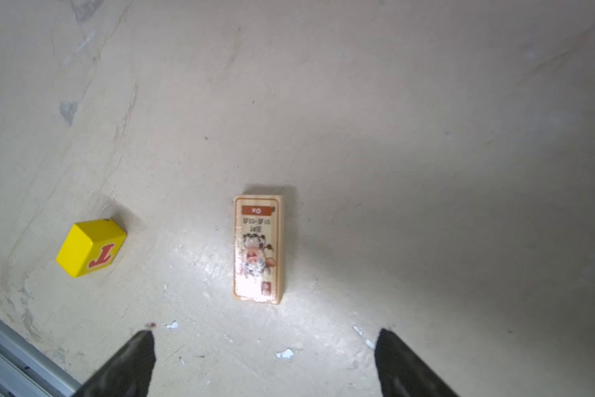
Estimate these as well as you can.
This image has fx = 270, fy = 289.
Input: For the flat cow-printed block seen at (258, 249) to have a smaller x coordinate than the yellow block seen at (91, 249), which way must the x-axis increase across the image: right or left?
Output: Left.
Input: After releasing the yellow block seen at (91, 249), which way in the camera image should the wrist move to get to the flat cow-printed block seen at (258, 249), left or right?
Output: Right.
